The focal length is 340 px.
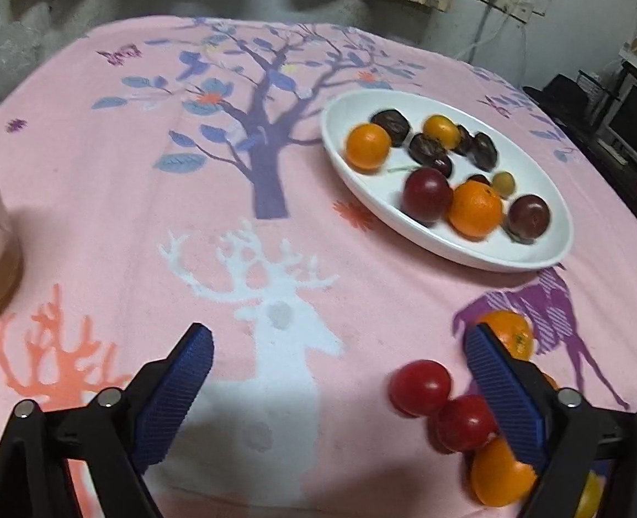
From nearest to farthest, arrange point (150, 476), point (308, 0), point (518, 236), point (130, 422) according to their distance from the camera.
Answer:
point (130, 422)
point (150, 476)
point (518, 236)
point (308, 0)

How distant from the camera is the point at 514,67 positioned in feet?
3.386

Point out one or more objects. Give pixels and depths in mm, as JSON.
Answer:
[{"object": "desk", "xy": [95, 204], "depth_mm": 197}]

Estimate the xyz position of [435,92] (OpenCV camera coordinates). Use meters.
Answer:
(0.181, -0.259, 0.462)

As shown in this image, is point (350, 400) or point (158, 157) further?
point (158, 157)

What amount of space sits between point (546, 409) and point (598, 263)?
0.322 m

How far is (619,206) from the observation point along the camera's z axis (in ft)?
1.195

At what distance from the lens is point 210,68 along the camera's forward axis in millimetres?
350

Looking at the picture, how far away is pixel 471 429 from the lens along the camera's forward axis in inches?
5.31

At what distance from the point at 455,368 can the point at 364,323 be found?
2.43 inches

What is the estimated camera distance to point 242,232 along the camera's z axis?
21.4cm

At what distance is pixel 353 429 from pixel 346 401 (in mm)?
15

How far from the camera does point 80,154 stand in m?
0.221

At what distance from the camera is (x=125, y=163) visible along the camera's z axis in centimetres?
22.8

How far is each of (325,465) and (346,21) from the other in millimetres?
1128

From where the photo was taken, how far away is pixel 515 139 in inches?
16.68

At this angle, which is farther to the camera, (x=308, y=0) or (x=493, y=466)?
(x=308, y=0)

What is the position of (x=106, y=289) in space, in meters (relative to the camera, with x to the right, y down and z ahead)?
(-0.119, 0.019, 0.165)
